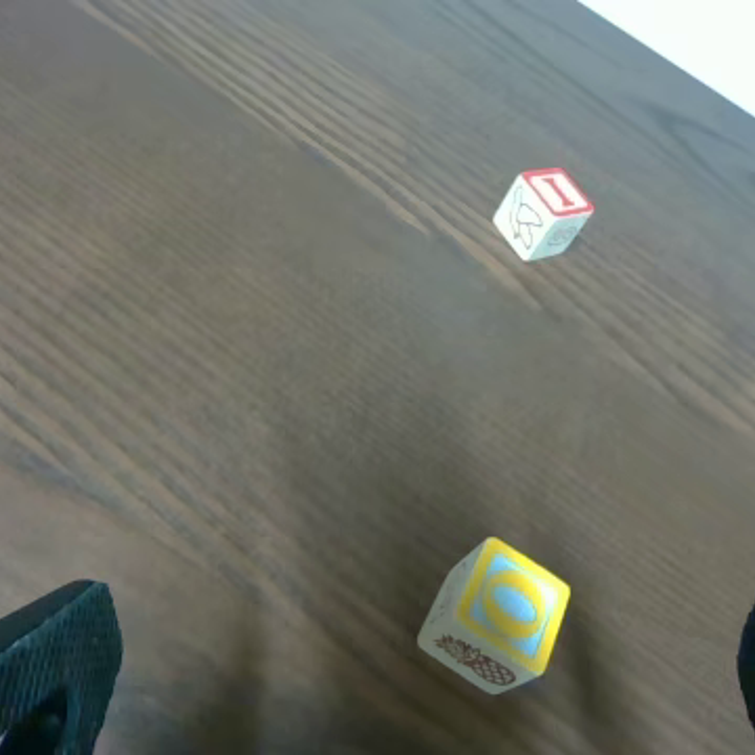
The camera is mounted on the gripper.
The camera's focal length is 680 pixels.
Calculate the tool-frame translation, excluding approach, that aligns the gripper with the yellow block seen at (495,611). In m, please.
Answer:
right by 0.021 m, down by 0.071 m
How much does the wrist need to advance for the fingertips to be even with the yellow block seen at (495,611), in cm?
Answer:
7.2 cm
